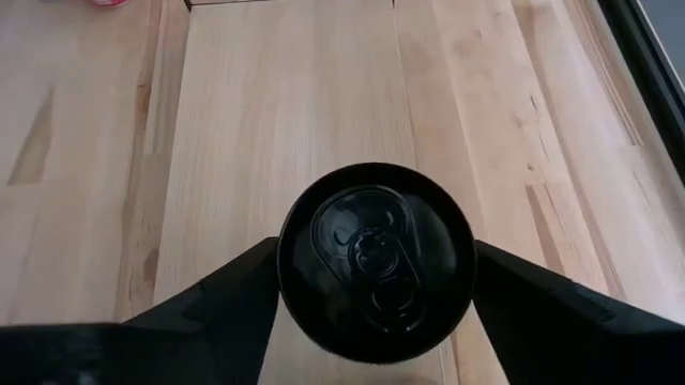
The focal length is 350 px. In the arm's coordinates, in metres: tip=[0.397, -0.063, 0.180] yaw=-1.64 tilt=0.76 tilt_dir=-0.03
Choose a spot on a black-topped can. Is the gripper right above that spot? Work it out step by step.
Black-topped can: at (377, 260)
Spot straight below the gripper: (382, 251)
Gap right in the image ≈ -0.003 m
Gap up in the image ≈ -0.007 m
Image right, in the arm's axes = (cos(yaw), sin(yaw)) = (cos(-1.64), sin(-1.64)) = (-0.069, -0.998)
Image up, in the arm's axes = (-sin(yaw), cos(yaw)) = (0.998, -0.069)
Move = gap right × image right + gap up × image up = -0.003 × (-0.069, -0.998) + (-0.007) × (0.998, -0.069) = (-0.007, 0.003) m
Target = tip + move = (0.397, -0.063) + (-0.007, 0.003) = (0.390, -0.060) m
Distance to move = √((-0.007)² + 0.003²) = 0.008 m
Lined up (within 0.02 m)? 0.008 < 0.02, so yes
